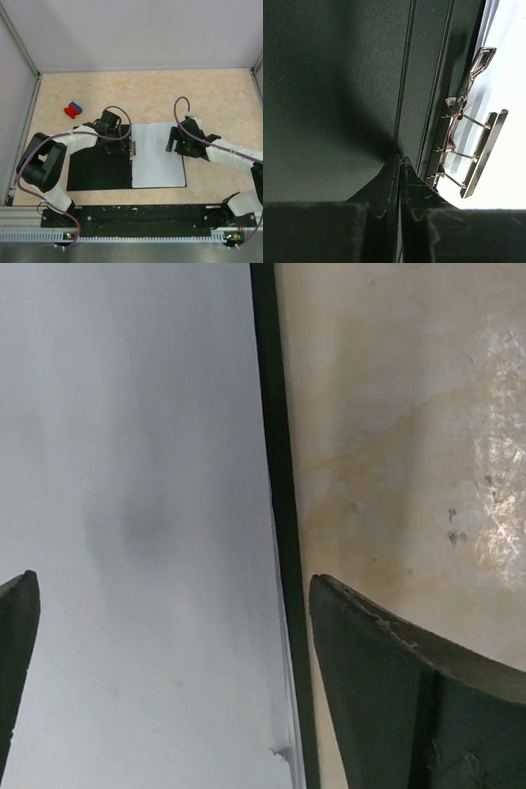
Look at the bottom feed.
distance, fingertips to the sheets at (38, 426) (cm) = 7.1
